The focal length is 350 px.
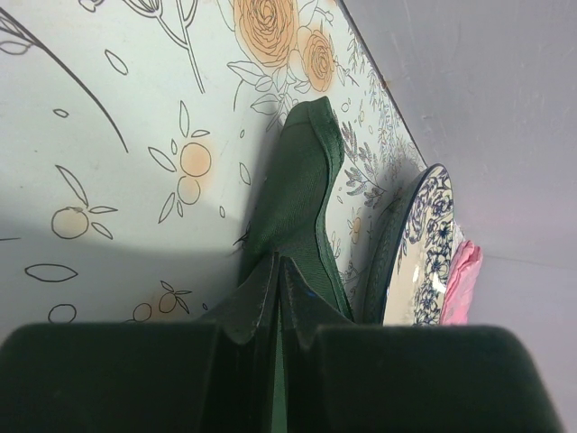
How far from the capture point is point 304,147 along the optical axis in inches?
5.60

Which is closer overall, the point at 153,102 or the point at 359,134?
the point at 153,102

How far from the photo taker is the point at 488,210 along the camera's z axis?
506 millimetres

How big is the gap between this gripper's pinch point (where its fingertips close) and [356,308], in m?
0.117

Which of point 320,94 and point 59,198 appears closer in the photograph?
point 59,198

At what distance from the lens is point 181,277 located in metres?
0.115

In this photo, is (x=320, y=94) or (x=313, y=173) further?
(x=320, y=94)

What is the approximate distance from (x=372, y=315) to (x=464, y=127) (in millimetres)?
190

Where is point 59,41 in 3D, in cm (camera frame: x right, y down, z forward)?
(-4.9, -3.9, 7.8)

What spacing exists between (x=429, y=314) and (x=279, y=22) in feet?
1.110

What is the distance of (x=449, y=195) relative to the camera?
0.342 m

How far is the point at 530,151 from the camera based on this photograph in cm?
31.0

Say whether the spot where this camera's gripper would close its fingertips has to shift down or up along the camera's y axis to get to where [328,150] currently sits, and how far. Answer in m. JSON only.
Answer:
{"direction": "up", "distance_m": 0.047}

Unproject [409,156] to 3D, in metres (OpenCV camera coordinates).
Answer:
(0.108, -0.053, 0.297)

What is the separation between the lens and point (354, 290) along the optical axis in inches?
9.35

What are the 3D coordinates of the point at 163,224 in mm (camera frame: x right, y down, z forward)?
(-36, 1, 107)

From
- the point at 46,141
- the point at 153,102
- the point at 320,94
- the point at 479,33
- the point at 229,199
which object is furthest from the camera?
the point at 479,33

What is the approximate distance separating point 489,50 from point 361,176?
0.351 ft

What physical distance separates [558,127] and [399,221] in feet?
0.525

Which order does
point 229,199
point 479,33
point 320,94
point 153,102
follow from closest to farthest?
1. point 153,102
2. point 229,199
3. point 320,94
4. point 479,33

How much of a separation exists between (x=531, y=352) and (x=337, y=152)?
0.877 meters

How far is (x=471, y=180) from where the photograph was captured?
0.413 meters

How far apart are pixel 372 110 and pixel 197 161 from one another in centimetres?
14.7

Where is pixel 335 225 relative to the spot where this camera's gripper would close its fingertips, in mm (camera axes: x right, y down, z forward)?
(32, -14, 52)

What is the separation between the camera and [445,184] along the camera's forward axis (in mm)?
325

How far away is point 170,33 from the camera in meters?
0.100

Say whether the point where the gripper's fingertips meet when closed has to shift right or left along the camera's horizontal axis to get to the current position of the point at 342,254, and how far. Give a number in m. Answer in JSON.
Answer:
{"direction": "right", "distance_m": 0.038}
